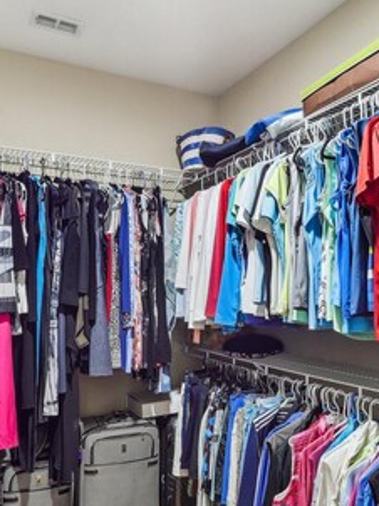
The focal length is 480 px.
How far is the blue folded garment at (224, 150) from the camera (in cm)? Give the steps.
Opposite edges: (199, 155), (247, 145)
True size ≈ 27.0 cm
Size in pixels = √((247 - 199)² + (155 - 145)²) = 49 px
Depth = focal length × true size / size in pixels = 480 × 27.0 / 49 = 264.5 cm
